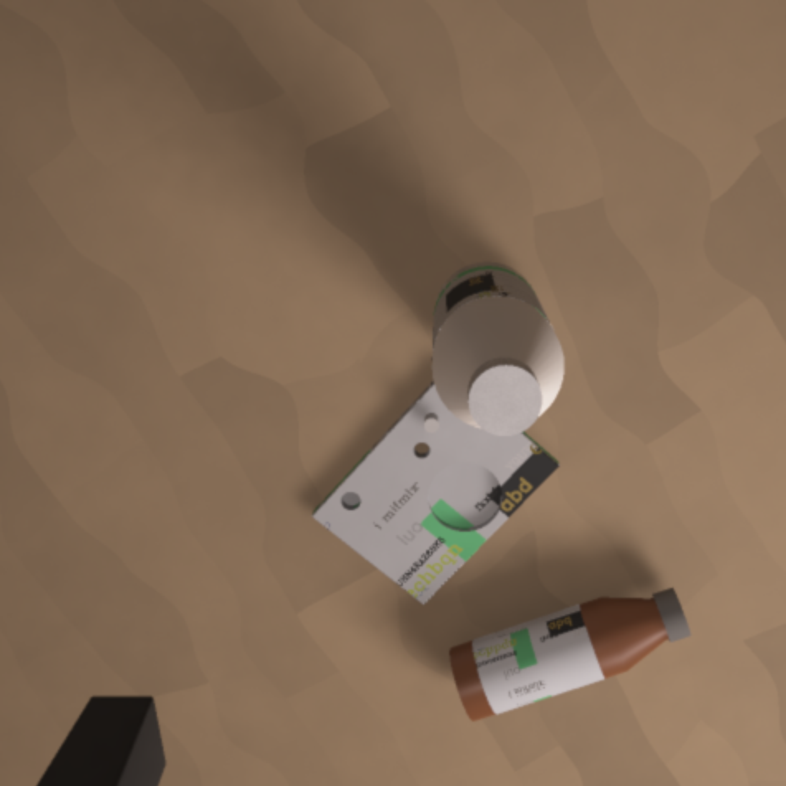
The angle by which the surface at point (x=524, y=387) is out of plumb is 90 degrees.
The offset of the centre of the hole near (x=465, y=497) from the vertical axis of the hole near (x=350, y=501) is 6.8 cm.
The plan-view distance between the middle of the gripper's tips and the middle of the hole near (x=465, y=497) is 16.6 cm.
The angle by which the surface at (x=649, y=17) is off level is 0 degrees.
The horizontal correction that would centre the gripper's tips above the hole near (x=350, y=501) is 18.0 cm.
